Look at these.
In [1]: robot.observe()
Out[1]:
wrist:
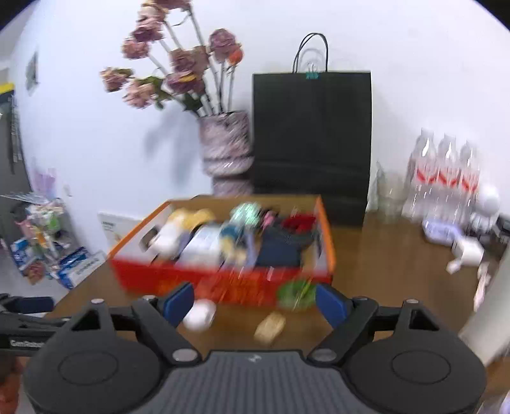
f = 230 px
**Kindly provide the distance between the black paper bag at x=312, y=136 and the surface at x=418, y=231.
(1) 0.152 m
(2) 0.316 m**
(2)

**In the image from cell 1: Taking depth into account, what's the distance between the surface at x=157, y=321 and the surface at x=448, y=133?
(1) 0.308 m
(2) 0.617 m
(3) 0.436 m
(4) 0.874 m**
(2)

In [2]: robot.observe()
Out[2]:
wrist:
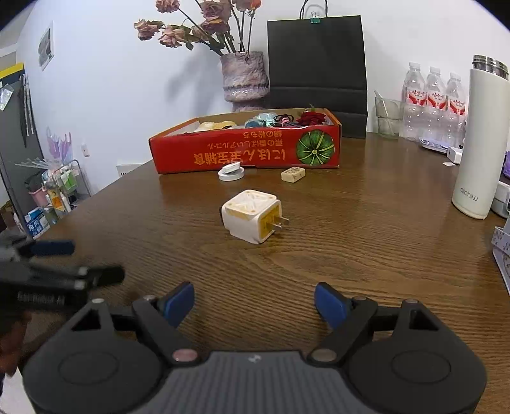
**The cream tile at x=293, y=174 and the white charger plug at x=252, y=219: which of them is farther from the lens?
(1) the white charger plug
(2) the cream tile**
(2)

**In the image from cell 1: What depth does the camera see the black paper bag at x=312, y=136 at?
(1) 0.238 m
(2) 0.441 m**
(2)

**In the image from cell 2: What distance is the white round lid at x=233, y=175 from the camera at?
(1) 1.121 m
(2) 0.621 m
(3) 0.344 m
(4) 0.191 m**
(3)

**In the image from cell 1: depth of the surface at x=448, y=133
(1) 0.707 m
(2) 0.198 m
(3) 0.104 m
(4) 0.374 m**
(4)

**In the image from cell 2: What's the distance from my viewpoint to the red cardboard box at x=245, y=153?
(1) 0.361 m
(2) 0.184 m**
(1)

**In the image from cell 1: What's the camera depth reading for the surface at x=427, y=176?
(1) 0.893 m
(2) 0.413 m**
(2)

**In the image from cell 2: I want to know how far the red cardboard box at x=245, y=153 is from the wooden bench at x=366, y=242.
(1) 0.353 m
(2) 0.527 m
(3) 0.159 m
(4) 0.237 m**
(4)

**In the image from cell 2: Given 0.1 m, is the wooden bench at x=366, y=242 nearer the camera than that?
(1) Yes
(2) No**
(2)

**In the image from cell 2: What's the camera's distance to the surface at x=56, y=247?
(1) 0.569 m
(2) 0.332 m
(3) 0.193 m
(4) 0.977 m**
(3)

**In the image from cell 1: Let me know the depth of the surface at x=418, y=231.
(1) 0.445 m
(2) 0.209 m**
(1)

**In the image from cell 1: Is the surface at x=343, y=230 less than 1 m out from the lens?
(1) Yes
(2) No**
(1)

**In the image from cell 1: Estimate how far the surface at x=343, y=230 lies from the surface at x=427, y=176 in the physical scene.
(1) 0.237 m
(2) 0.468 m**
(1)

